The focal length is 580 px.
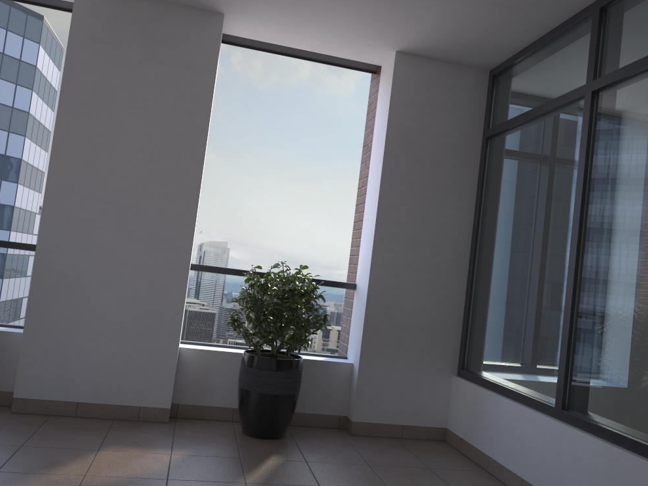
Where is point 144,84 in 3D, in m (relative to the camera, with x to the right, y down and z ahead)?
(-1.25, -1.10, 4.02)

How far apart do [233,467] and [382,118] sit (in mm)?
2751

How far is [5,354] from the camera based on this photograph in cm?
392

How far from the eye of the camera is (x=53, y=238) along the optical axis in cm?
387

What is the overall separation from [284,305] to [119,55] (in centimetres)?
206

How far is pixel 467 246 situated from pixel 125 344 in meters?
2.60

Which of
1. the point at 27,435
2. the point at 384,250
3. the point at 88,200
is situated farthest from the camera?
the point at 384,250

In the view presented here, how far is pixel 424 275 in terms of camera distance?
14.5 ft

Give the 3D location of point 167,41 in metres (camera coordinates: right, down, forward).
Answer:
(-1.09, -1.41, 4.07)

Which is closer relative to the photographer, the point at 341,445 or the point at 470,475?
the point at 470,475

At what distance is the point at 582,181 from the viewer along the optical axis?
10.7 feet

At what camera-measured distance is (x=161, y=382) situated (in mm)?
3979

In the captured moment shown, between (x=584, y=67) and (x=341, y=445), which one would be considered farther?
(x=341, y=445)

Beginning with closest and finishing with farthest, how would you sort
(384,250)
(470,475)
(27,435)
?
(27,435), (470,475), (384,250)

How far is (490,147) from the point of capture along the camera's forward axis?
4446 millimetres

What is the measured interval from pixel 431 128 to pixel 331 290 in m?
1.48

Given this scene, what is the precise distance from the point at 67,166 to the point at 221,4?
60.2 inches

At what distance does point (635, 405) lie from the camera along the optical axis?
106 inches

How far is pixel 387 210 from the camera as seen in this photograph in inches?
172

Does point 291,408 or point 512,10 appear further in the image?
point 291,408

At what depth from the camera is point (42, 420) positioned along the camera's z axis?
12.2ft

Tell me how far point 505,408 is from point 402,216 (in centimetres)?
155

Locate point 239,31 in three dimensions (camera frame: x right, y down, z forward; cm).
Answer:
(-64, -161, 441)
